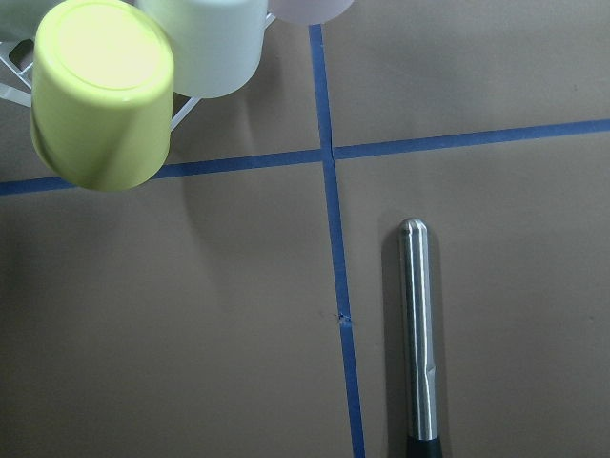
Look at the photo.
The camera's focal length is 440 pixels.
What's the z-distance of the steel muddler located at column 417, row 334 from the camera? Report lengths in cm. Tell me briefly.

34.4 centimeters from the camera.

From this vantage point, how far off is the spot at column 591, row 224? Report lengths in cm. Answer in a sentence.

Its depth is about 36.3 centimeters.

What's the depth to the spot at column 389, row 213? Report lengths in cm. Tell me briefly.

35.5 centimeters from the camera.

What's the distance to the spot at column 436, row 299 from the camera position? Report lengths in cm. Tell me briefly.

About 36.1 centimeters from the camera.

If I'm looking through this camera, how far away is the spot at column 510, row 372? Report lengths in cm. Tell me briefly.

Roughly 36.8 centimeters from the viewpoint.

The spot at column 571, row 423 — depth? Report lengths in cm. Answer in a sentence.

I'd say 37.4 centimeters.

